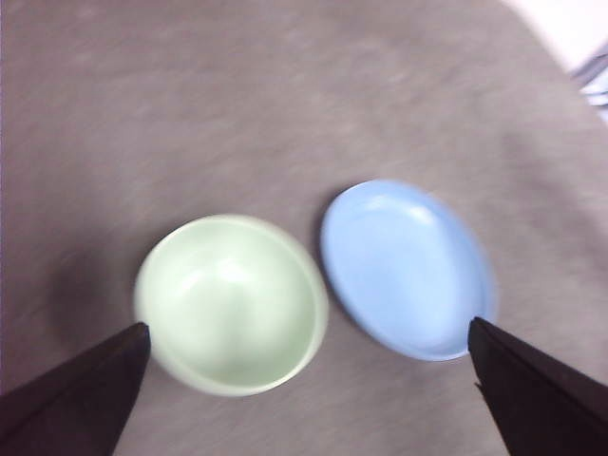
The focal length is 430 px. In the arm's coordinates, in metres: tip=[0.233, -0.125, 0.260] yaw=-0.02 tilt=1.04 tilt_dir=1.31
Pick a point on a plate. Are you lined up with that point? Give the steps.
Plate: pixel (408, 269)
Where the gripper would land if lowered straight down: below the image
Error right in the image ≈ 0.203 m
Error up in the image ≈ 0.191 m
Image right, in the arm's axes = (cos(yaw), sin(yaw)) = (cos(-0.02), sin(-0.02)) = (1.000, -0.020)
Image up, in the arm's axes = (-sin(yaw), cos(yaw)) = (0.020, 1.000)
Move = error right × image right + error up × image up = 0.203 × (1.000, -0.020) + 0.191 × (0.020, 1.000) = (0.207, 0.187) m
Goal = tip + move = (0.233, -0.125) + (0.207, 0.187) = (0.440, 0.062) m
Length of the move = √(0.207² + 0.187²) = 0.279 m
Lined up (within 0.02 m)? 0.279 ≥ 0.02, so no
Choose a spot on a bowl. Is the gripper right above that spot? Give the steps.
Bowl: pixel (230, 304)
Where the gripper would land if lowered straight down: below the image
Error right in the image ≈ 0.017 m
Error up in the image ≈ 0.116 m
Image right, in the arm's axes = (cos(yaw), sin(yaw)) = (cos(-0.02), sin(-0.02)) = (1.000, -0.020)
Image up, in the arm's axes = (-sin(yaw), cos(yaw)) = (0.020, 1.000)
Move = error right × image right + error up × image up = 0.017 × (1.000, -0.020) + 0.116 × (0.020, 1.000) = (0.019, 0.116) m
Goal = tip + move = (0.233, -0.125) + (0.019, 0.116) = (0.252, -0.009) m
Length of the move = √(0.019² + 0.116²) = 0.118 m
Lined up (within 0.02 m)? 0.118 ≥ 0.02, so no
